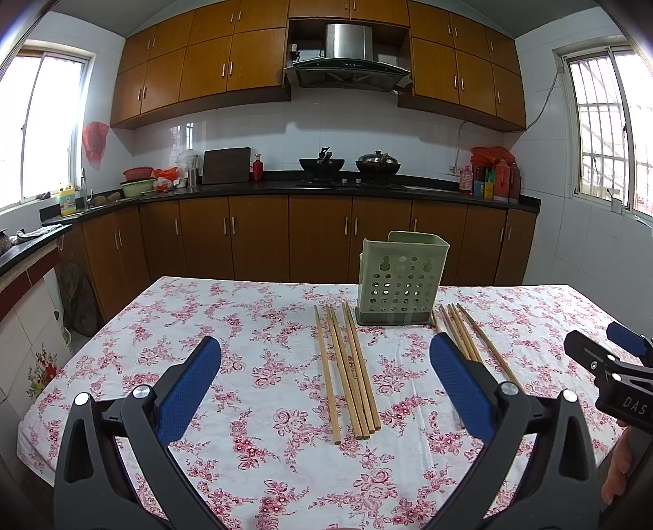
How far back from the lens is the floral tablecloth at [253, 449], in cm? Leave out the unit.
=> 18.2
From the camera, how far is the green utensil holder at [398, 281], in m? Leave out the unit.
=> 0.364
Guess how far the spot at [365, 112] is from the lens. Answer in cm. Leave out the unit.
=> 173.3
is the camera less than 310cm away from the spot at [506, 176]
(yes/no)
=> Yes
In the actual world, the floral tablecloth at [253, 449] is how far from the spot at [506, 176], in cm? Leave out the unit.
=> 218.9
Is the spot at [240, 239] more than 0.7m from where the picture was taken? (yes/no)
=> Yes
